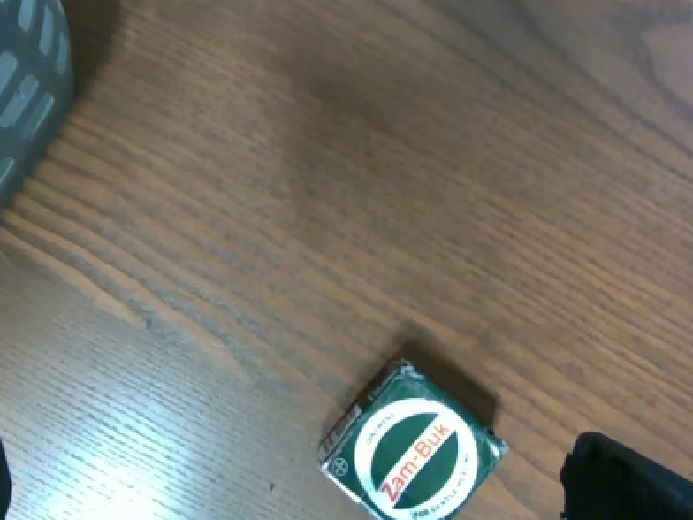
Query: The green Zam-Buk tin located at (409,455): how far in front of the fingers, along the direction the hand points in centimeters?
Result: 12.6 centimeters.
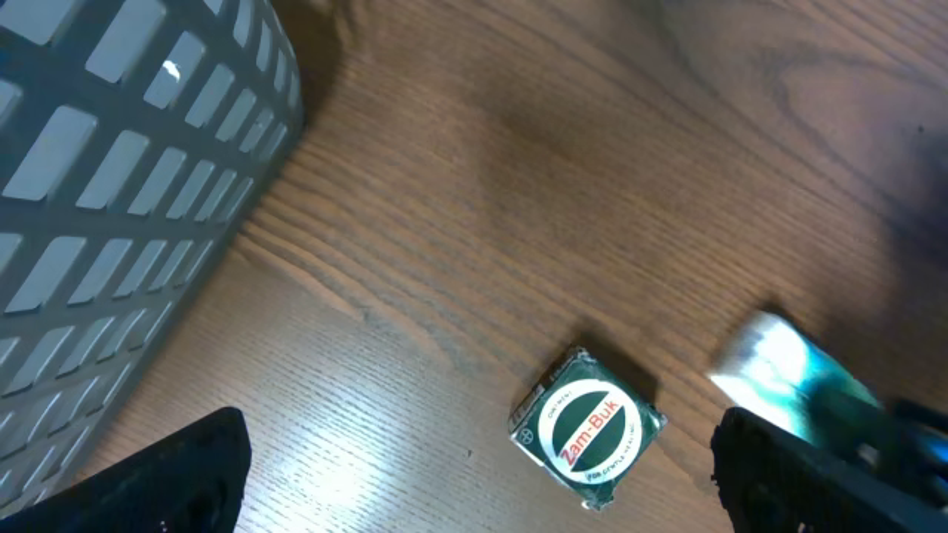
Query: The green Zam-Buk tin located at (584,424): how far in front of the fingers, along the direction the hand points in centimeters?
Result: 12.6 centimeters.
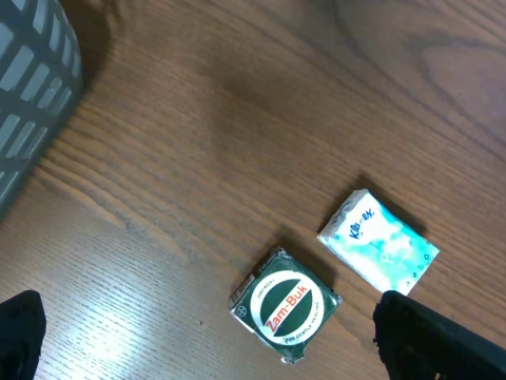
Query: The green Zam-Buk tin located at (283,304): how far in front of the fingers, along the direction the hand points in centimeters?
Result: 12.5 centimeters.
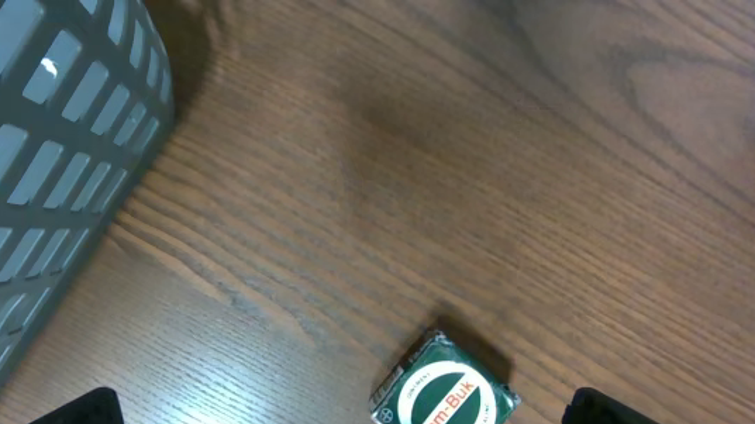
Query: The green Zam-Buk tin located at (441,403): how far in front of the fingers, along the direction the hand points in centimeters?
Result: 12.6 centimeters.
